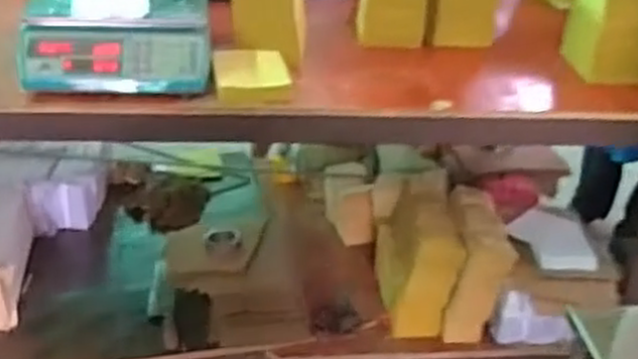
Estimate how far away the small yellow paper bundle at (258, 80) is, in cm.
132.1
